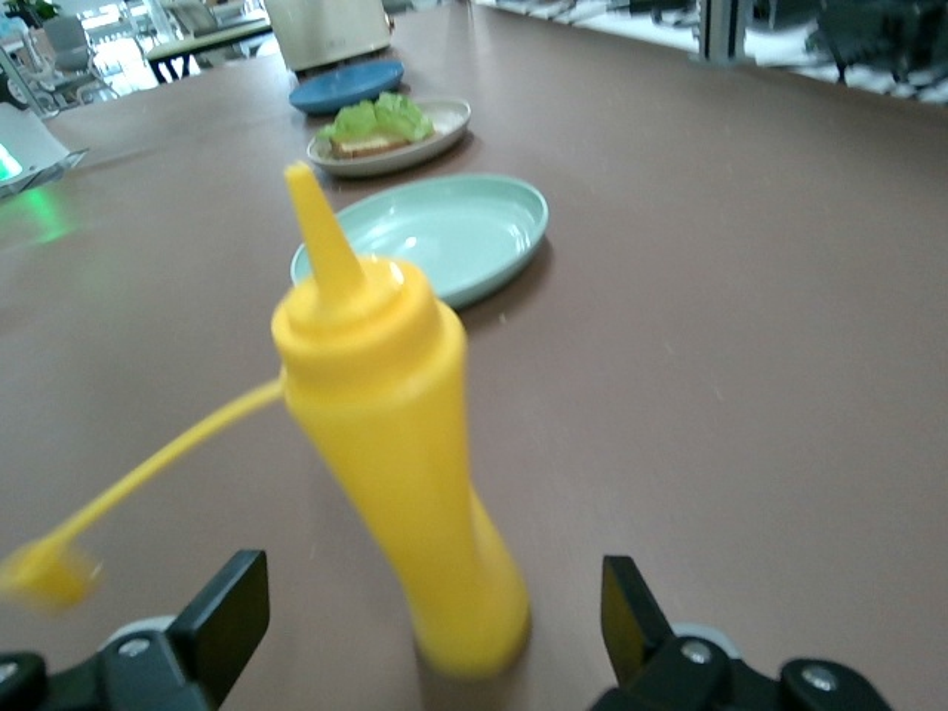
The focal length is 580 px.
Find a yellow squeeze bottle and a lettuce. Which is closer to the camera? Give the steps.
Yellow squeeze bottle: pixel (371, 347), depth ≈ 11.6 cm
Lettuce: pixel (393, 114), depth ≈ 63.8 cm
Compare the depths: 11.6 < 63.8
Closer to the camera: yellow squeeze bottle
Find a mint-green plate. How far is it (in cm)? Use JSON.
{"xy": [471, 230], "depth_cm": 46.0}
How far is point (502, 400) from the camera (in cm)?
31.0
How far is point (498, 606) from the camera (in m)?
0.195
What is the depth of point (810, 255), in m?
0.357
